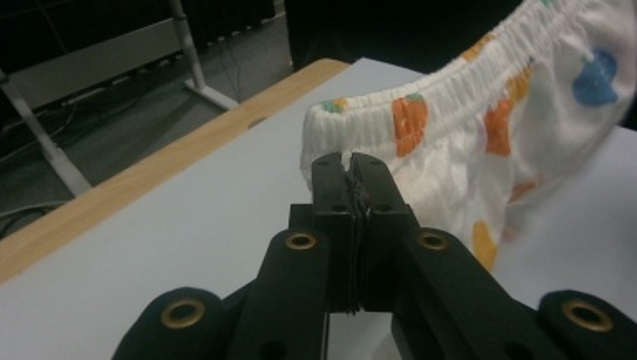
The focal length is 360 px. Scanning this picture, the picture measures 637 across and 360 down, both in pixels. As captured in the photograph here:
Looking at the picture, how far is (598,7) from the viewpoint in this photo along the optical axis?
0.547ft

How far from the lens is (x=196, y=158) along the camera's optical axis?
527mm

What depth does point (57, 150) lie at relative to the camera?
160.2cm

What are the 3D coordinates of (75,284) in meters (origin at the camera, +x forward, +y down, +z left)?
(0.350, 0.103, 0.240)

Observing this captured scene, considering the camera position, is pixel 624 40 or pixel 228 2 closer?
pixel 624 40

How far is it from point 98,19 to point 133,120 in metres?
0.517

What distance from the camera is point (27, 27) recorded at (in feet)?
5.069

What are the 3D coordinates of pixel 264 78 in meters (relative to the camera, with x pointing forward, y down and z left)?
(2.200, -0.624, 0.333)

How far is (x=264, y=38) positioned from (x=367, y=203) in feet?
9.275

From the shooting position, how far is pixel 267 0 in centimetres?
278.0

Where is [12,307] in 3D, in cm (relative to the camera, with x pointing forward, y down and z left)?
(33.6, 12.1, 29.1)

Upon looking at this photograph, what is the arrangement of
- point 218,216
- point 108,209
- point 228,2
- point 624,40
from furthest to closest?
point 228,2, point 108,209, point 218,216, point 624,40

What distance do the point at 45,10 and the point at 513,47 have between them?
204.7 centimetres

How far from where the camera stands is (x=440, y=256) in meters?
0.069

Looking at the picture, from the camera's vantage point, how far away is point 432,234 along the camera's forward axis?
3.00 inches

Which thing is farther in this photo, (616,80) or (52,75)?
(52,75)

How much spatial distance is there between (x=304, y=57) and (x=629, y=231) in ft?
4.857

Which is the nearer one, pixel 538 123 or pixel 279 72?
pixel 538 123

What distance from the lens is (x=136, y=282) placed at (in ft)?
1.140

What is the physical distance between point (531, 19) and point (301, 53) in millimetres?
1580

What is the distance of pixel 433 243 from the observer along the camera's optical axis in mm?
76

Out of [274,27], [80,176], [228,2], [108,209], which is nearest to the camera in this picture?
[108,209]

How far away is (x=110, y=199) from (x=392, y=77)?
1.545ft
